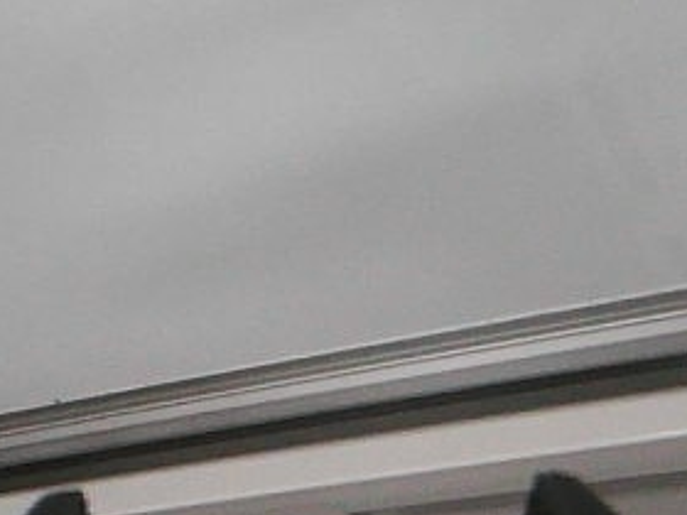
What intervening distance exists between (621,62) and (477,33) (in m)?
0.029

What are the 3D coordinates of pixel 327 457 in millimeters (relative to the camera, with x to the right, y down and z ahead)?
(-5, 58, 349)

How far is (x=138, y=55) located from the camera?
0.237 metres

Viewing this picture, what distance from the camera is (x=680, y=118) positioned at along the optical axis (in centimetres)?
24.3

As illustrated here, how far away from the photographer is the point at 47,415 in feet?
1.091

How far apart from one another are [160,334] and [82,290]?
0.082ft

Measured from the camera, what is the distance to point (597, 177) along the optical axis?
25.8cm

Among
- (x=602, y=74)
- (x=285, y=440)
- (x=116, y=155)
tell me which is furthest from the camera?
(x=285, y=440)

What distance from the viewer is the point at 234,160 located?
0.851 feet

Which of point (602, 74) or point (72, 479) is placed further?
point (72, 479)

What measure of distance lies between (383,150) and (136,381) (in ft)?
0.372

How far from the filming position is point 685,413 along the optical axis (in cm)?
31.8

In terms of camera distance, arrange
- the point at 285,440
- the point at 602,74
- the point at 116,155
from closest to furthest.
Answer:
the point at 602,74 → the point at 116,155 → the point at 285,440

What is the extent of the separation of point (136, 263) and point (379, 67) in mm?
86

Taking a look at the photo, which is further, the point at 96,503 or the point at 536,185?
the point at 96,503

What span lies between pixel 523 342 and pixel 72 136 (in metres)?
0.112

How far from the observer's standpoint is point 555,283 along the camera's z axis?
0.287 meters

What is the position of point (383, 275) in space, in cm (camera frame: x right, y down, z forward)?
(1.0, 0.4, 28.8)

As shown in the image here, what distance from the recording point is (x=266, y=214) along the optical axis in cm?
27.3

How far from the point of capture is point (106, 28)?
232 mm

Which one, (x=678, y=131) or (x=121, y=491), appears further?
(x=121, y=491)

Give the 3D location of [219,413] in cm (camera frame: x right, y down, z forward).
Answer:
(-3.2, 4.0, 31.1)

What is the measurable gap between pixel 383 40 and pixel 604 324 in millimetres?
86
